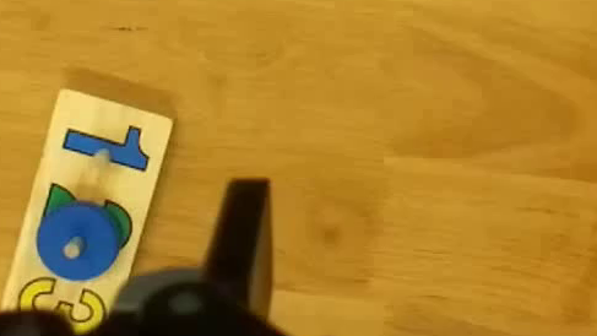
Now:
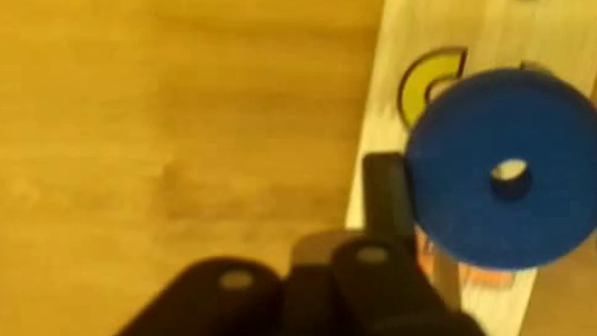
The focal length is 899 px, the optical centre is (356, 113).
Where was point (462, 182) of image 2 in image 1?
out of view
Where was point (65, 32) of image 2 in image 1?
out of view
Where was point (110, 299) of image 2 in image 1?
out of view
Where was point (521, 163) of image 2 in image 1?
out of view
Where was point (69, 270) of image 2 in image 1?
out of view
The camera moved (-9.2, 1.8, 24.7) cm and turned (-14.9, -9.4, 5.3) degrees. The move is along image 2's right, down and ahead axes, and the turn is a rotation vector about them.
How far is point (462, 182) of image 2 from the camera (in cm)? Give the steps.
Match in image 1: out of view, so can't triangulate
Depth by eye ≈ 15.9 cm
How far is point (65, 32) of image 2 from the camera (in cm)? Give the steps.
Match in image 1: out of view, so can't triangulate
Depth by eye ≈ 22.8 cm
